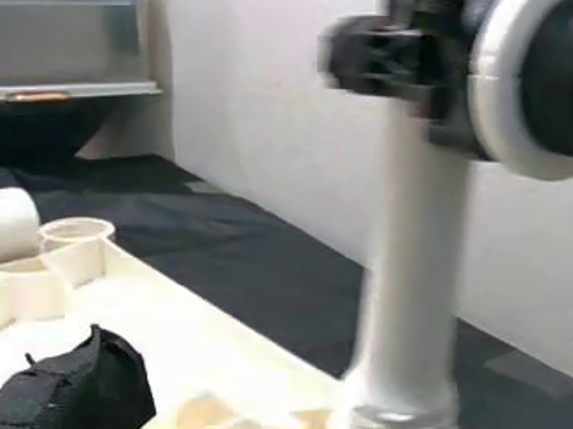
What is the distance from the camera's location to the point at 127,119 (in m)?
0.936

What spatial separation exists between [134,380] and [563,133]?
134 mm

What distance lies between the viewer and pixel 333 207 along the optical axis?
0.638 meters

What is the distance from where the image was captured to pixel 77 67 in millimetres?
843

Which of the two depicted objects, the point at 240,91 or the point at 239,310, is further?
the point at 240,91

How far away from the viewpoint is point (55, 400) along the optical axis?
0.257ft

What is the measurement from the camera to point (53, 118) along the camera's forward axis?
0.822 m

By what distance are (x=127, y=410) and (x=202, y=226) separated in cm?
58.0

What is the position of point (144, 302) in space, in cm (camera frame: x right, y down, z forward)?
(-9.5, 5.9, 48.2)

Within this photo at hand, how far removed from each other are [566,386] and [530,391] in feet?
0.083

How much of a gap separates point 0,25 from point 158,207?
267 mm

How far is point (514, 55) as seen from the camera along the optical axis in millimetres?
187

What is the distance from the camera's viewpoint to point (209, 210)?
2.347 feet

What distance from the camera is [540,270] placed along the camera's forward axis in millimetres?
461

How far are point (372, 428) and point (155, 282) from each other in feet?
0.797

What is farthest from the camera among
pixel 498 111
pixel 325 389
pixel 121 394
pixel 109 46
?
pixel 109 46

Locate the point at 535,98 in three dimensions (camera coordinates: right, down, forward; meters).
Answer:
(0.065, -0.030, 0.187)

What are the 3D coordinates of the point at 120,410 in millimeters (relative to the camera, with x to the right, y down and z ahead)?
(-22, 26, 92)

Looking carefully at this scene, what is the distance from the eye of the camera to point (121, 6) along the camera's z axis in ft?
2.749

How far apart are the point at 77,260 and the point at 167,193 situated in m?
0.271

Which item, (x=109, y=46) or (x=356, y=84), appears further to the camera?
(x=109, y=46)

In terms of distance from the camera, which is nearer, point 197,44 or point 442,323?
point 442,323

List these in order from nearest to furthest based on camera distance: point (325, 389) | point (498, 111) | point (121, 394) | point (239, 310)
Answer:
point (121, 394)
point (498, 111)
point (325, 389)
point (239, 310)
